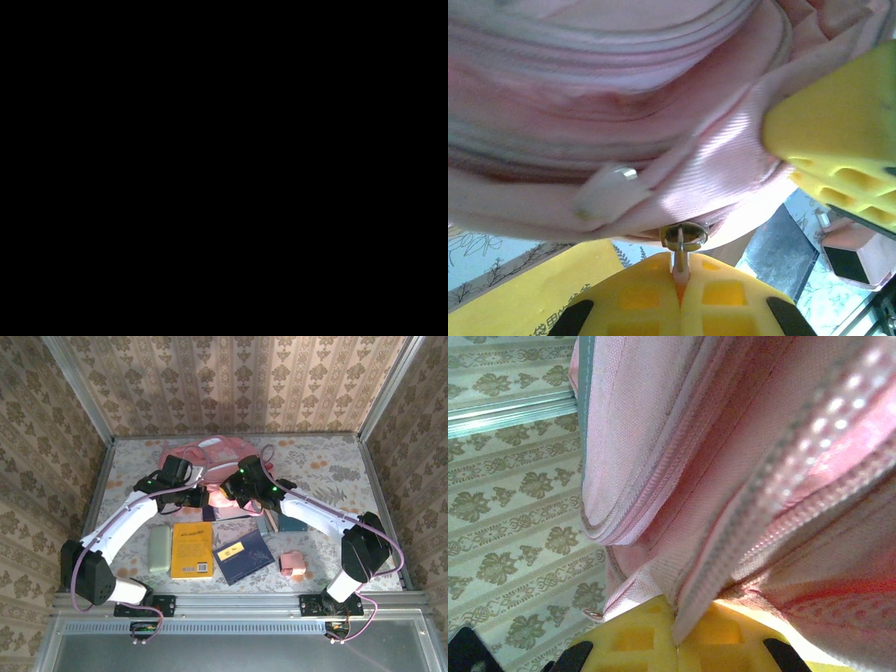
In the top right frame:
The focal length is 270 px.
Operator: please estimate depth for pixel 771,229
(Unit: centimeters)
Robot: 31.4 centimeters
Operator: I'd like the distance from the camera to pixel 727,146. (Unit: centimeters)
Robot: 7.9 centimeters
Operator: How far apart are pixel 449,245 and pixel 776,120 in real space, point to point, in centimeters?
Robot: 24.9 centimeters
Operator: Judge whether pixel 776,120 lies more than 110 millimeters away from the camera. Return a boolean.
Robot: False
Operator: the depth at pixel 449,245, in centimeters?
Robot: 20.6 centimeters
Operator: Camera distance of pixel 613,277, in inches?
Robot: 3.0 inches
